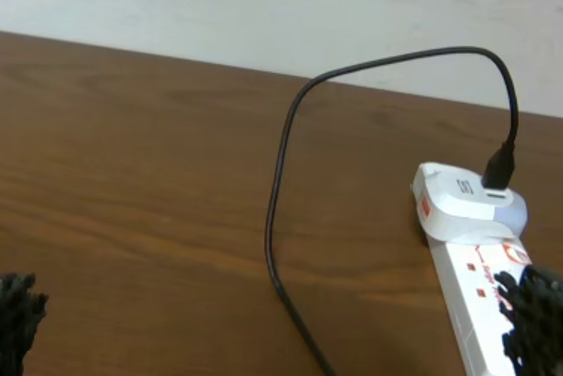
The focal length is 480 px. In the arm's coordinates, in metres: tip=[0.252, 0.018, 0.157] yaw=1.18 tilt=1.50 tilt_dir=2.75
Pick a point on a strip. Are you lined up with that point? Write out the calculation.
Strip: pixel (477, 295)
Going straight down, the gripper lands: below the picture
Gap right in the picture: about 0.144 m
Gap up in the picture: about 0.147 m
Picture right, in the arm's axes = (cos(yaw), sin(yaw)) = (cos(1.18), sin(1.18)) = (0.381, 0.925)
Picture up, in the arm's axes = (-sin(yaw), cos(yaw)) = (-0.925, 0.381)
Move = gap right * picture right + gap up * picture up = 0.144 * (0.381, 0.925) + 0.147 * (-0.925, 0.381) = (-0.081, 0.189) m
New position = tip + move = (0.252, 0.018) + (-0.081, 0.189) = (0.171, 0.207) m
Length of the move = sqrt((-0.081)^2 + 0.189^2) = 0.206 m
Lined up (within 0.02 m)? 0.206 >= 0.02, so no
